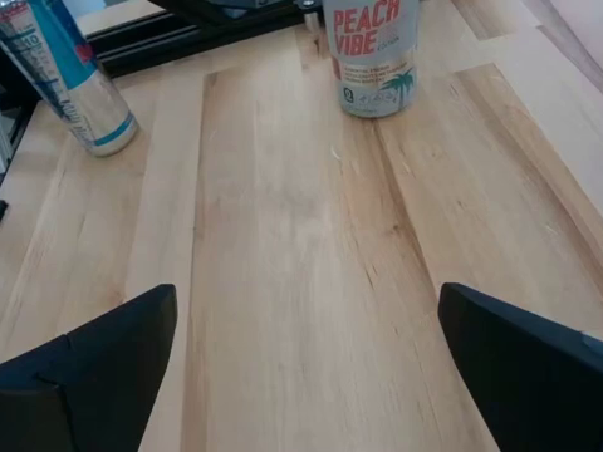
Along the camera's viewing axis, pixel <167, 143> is 33.5 centimeters out.
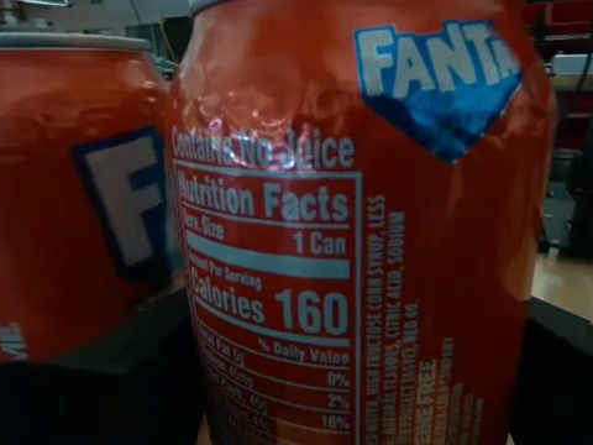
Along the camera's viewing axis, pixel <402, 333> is 6.0 centimeters out.
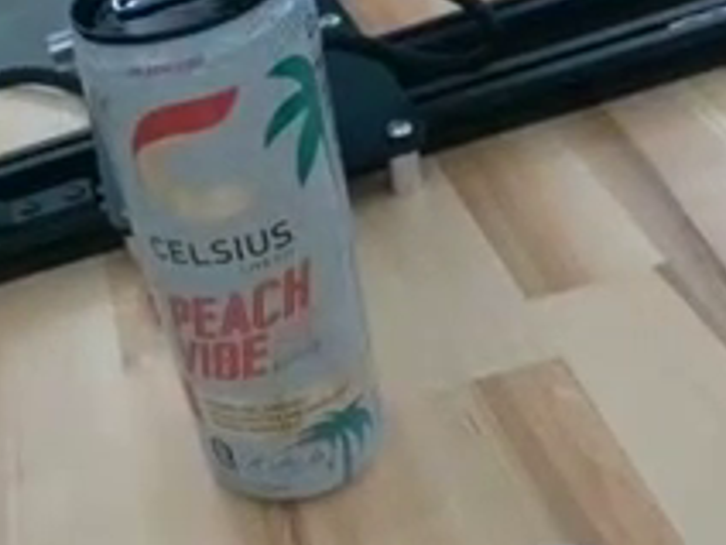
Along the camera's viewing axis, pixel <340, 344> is 31.1 centimeters out.
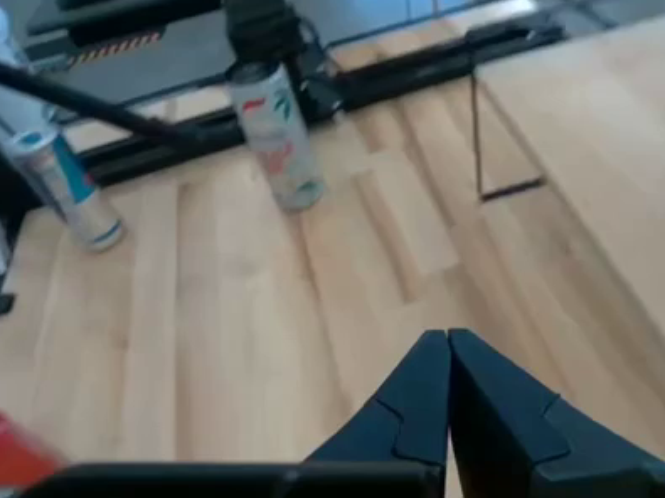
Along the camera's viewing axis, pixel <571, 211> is 32.0 centimeters out.
